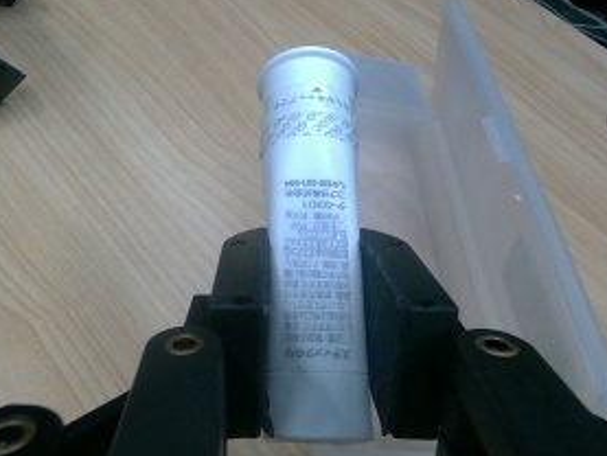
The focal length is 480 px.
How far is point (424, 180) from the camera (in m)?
0.251
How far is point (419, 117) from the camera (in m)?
0.251
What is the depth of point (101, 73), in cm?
25.6
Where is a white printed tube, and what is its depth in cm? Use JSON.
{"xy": [318, 365], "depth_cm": 8.9}
